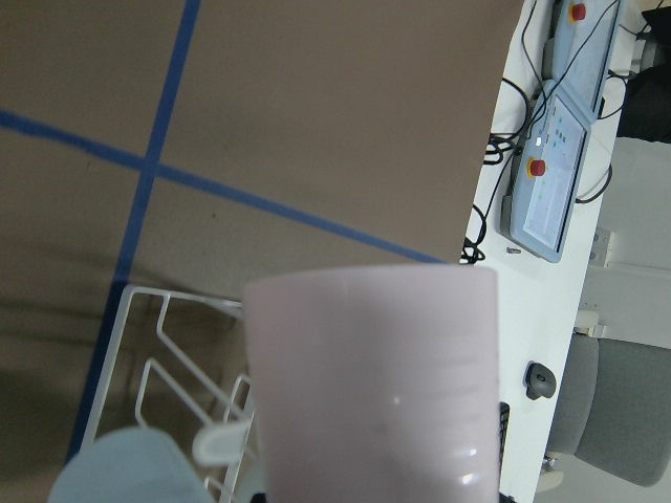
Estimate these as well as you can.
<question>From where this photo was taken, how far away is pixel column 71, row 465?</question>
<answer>25.2 cm</answer>
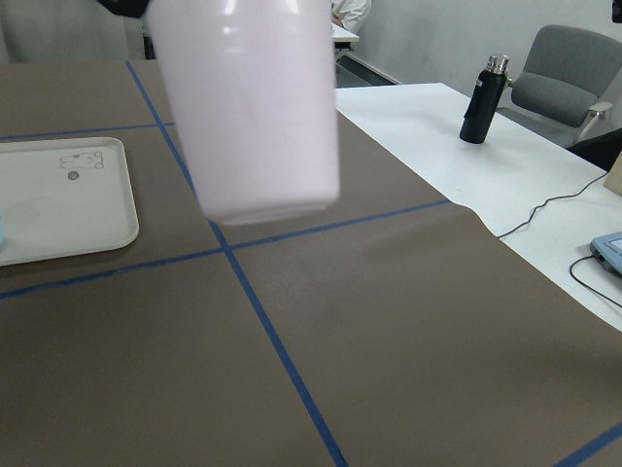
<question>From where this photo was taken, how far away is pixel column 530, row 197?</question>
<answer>104.3 cm</answer>
